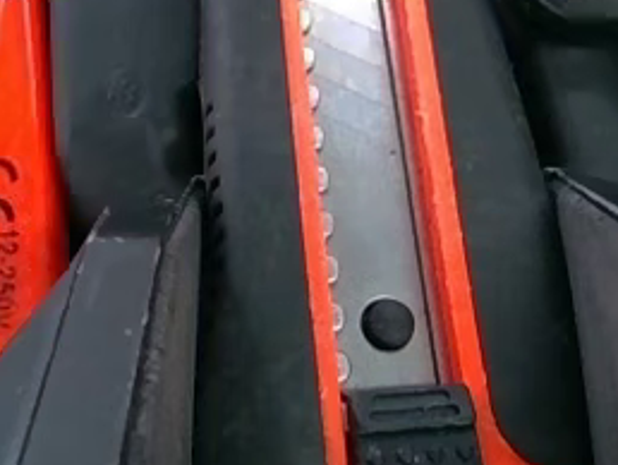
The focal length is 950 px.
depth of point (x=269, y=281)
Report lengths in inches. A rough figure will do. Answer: 3 inches
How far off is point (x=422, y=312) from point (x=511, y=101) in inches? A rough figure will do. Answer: 1 inch
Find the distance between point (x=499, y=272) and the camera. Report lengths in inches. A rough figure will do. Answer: 4 inches
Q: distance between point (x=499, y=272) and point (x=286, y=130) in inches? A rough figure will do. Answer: 1 inch
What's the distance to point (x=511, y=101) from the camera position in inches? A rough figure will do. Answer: 4 inches
